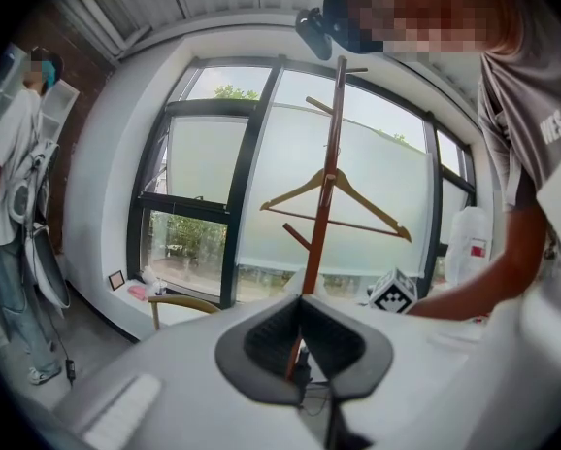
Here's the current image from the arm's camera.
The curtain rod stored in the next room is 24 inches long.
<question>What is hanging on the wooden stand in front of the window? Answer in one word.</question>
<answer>Hanger</answer>
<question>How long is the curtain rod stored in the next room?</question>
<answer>24 inches</answer>
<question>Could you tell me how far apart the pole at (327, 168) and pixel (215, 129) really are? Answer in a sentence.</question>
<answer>Taking depth into account, the pole at (327, 168) and pixel (215, 129) are 1134 mm apart.</answer>
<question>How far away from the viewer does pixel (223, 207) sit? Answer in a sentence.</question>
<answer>Pixel (223, 207) sits 911 mm from the camera.</answer>
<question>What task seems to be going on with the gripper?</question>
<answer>Handling a clothes hanger on a stand</answer>
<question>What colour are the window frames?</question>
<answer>The window frames are black.</answer>
